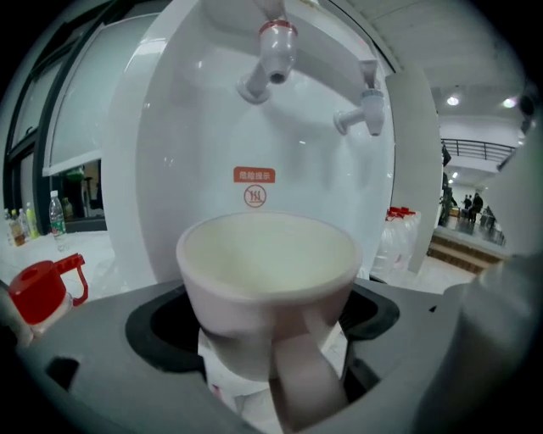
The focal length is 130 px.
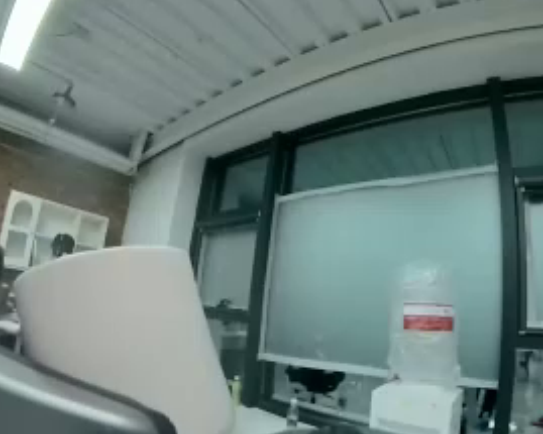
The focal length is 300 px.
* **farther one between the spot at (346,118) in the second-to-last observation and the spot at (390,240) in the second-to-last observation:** spot at (390,240) in the second-to-last observation
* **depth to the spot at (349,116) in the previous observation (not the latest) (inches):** 4
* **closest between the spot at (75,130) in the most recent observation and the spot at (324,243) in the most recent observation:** spot at (324,243) in the most recent observation
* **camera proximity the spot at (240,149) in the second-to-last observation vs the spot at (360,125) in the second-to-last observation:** spot at (240,149) in the second-to-last observation
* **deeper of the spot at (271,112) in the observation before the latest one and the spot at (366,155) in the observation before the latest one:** spot at (366,155) in the observation before the latest one
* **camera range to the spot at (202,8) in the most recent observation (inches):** 73
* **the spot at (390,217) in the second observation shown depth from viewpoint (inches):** 70
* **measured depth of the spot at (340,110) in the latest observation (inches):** 87
